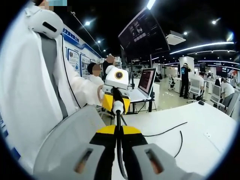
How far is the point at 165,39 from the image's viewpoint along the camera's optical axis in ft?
1.169

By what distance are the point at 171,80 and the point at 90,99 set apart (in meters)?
4.580

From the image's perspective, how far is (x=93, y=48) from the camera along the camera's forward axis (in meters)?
3.262

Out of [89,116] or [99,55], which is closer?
[89,116]

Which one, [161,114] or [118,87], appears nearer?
[118,87]

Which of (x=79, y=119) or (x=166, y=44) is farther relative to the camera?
(x=166, y=44)

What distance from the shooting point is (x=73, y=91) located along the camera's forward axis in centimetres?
31.7

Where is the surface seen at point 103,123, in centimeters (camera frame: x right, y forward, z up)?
(-9.1, 38.4, -17.9)

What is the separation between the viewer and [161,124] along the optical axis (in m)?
0.457

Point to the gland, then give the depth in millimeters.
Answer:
(117, 107), 159 millimeters

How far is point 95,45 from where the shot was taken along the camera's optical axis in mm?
3368

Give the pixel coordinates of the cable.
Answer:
(118,120)

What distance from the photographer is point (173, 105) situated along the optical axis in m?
2.194

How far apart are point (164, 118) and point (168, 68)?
552.6cm

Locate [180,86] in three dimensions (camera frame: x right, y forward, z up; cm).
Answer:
(297.2, 307.4, 16.7)

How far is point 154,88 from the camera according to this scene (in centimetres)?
196.2

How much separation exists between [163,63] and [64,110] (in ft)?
19.657

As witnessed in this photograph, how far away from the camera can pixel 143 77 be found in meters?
0.772

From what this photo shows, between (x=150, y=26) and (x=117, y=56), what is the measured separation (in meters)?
4.310
